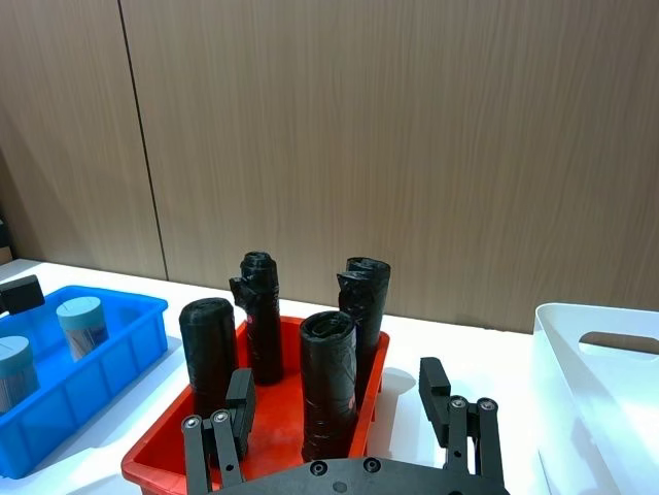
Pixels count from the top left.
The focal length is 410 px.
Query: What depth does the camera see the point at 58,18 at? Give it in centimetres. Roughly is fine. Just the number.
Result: 63
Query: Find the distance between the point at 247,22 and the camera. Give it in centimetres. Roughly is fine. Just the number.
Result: 55
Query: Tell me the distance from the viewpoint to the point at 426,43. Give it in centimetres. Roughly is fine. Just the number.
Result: 49
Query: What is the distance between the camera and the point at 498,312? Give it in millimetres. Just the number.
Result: 590
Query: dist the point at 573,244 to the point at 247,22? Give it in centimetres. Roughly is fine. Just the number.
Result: 53
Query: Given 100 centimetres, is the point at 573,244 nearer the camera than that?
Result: yes
